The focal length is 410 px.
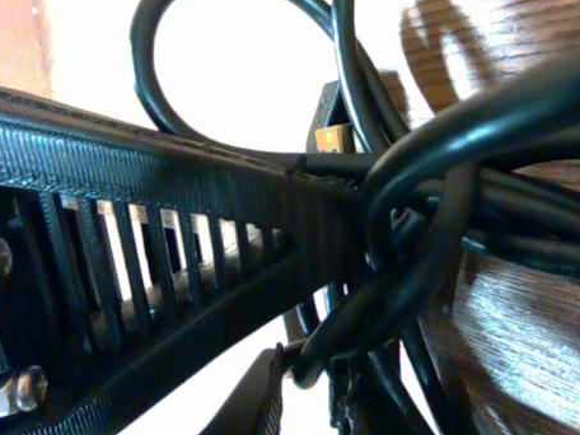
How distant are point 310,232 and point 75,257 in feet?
0.132

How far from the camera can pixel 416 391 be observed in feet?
0.396

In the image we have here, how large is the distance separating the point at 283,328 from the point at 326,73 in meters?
0.110

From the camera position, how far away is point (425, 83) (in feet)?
0.340

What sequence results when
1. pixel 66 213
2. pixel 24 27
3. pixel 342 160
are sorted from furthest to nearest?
pixel 24 27 > pixel 342 160 > pixel 66 213

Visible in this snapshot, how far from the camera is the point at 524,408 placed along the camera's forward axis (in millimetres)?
96

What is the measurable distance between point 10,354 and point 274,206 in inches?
1.78

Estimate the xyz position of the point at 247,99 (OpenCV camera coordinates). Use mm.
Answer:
(-18, -50, 177)

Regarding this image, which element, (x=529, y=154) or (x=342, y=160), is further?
(x=342, y=160)

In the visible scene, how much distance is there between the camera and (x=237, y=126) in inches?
7.41

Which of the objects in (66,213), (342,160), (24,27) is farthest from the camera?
(24,27)

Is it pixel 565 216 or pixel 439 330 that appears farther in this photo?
pixel 439 330

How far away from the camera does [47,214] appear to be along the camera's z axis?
6.1cm

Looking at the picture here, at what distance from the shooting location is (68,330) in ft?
0.221

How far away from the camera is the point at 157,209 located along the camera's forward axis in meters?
0.069

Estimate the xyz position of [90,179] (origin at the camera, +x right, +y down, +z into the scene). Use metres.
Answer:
(-0.029, -0.005, 0.062)

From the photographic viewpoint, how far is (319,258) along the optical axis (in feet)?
0.270

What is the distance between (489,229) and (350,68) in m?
0.051

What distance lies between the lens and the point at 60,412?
64mm

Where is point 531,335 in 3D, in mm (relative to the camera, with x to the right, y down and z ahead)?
(56, 27, 92)

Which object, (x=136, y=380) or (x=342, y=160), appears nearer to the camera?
(x=136, y=380)

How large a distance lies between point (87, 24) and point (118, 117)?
121 mm

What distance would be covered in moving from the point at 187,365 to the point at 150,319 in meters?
0.010
